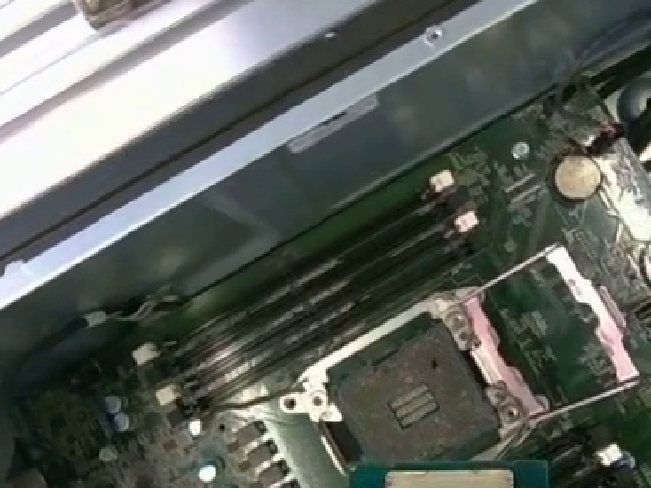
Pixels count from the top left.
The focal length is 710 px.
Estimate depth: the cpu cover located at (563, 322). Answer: 30.2 cm
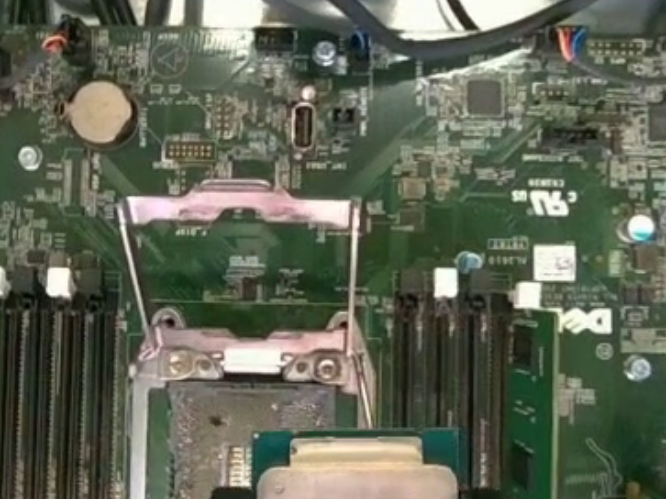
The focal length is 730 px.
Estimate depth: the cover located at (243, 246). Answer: 23.2 cm
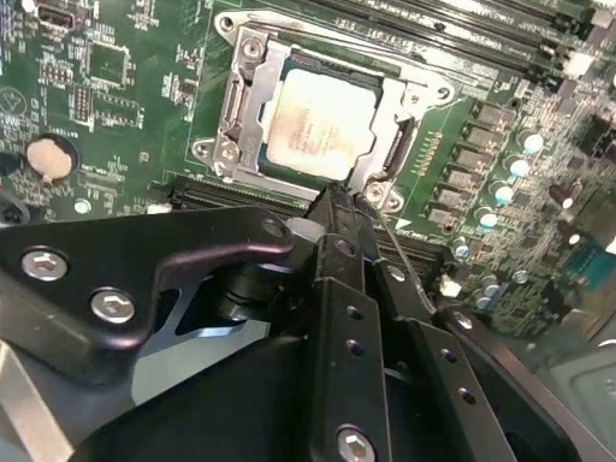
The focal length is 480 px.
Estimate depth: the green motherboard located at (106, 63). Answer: 20.0 cm
